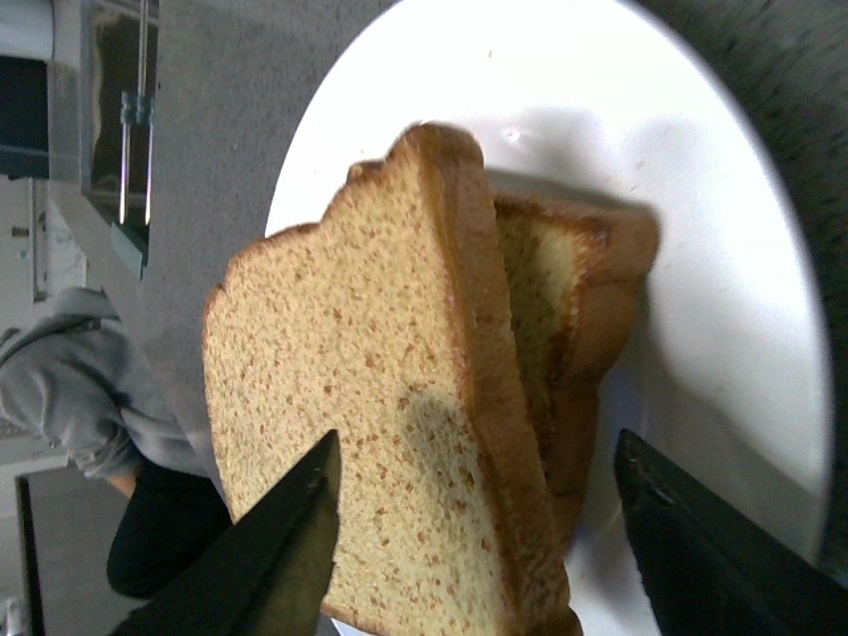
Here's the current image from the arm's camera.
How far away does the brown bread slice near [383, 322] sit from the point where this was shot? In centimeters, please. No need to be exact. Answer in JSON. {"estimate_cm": 12}
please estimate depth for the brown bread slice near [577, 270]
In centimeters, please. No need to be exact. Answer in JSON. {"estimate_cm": 10}
